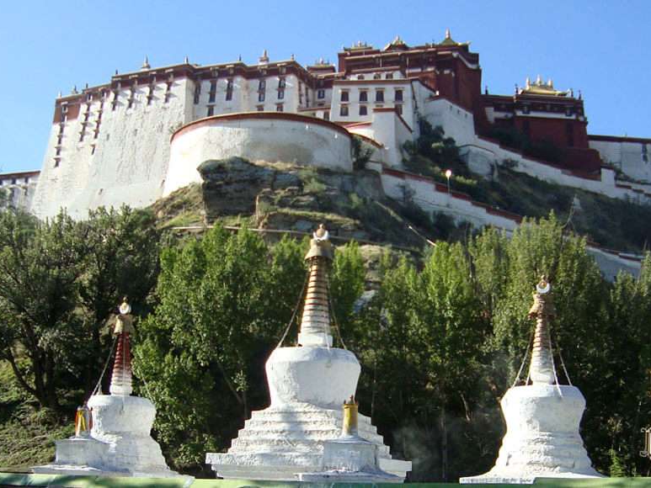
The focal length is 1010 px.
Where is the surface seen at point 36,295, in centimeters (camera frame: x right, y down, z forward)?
(-842, 151, 2940)

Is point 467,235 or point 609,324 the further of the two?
point 467,235

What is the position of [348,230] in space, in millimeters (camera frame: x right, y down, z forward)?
(883, -507, 39124)

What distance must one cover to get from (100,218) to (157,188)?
21.0 m

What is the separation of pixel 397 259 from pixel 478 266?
798 centimetres

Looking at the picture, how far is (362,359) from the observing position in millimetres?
26186

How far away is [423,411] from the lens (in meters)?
25.6

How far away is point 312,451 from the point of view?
16344mm

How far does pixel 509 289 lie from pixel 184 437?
9108mm

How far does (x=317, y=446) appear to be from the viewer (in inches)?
643

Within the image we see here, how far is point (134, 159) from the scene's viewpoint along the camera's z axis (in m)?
57.5

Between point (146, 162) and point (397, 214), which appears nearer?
point (397, 214)

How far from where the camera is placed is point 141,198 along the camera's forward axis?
54.5 metres

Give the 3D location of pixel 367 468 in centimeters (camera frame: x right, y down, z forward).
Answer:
(65, 345, 1548)

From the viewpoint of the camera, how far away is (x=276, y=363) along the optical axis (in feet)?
56.4

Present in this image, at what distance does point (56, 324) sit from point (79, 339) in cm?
93

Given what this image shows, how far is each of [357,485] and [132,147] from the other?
47759mm

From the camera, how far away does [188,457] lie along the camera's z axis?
2390 cm

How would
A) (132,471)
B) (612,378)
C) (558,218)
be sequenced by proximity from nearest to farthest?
1. (132,471)
2. (612,378)
3. (558,218)

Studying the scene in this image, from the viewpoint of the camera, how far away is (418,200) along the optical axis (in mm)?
45899

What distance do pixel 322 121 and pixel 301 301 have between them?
20.6m

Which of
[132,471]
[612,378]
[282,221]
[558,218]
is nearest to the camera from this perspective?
[132,471]

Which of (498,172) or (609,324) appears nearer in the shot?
(609,324)
